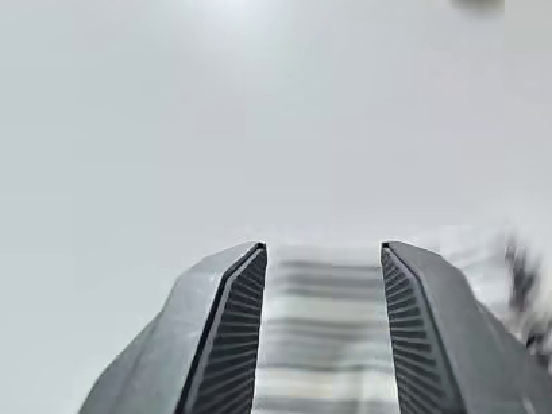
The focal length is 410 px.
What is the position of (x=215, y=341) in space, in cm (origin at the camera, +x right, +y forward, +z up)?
(-1.0, 6.6, -2.2)

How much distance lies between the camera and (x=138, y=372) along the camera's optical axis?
0.206 ft

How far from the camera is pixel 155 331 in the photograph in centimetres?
6.9

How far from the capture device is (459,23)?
1.078 ft

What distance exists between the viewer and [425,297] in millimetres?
69

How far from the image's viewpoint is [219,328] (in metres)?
0.069

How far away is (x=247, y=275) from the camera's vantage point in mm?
85

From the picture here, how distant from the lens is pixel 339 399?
7.86 inches

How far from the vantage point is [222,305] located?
0.237ft

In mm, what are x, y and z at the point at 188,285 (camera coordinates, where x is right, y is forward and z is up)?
(-16, 78, -15)

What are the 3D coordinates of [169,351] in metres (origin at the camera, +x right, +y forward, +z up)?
(-0.016, 0.065, -0.022)

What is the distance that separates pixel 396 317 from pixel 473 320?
24mm

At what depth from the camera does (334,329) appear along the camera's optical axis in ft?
0.712

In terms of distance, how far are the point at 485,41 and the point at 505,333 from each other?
0.325m

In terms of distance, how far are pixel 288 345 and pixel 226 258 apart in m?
0.144
